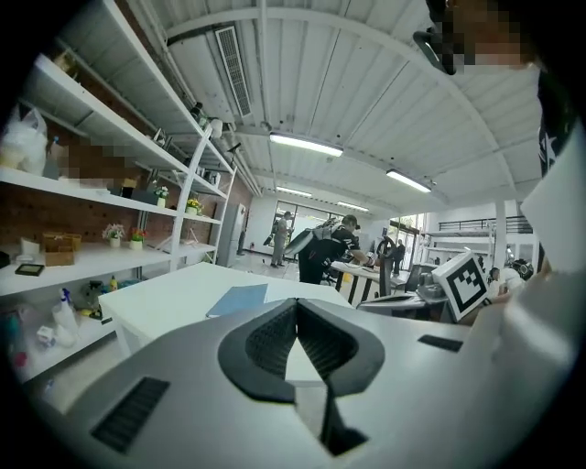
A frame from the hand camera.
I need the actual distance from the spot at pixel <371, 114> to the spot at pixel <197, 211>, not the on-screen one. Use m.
2.66 metres
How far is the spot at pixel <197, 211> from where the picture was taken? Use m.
1.45 metres
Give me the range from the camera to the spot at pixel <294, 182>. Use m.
4.17 metres
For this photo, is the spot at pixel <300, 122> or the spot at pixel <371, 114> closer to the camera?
The spot at pixel <371, 114>
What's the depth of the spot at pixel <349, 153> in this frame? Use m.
2.31 metres
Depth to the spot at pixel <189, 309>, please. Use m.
0.30 metres
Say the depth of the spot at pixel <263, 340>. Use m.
0.07 metres
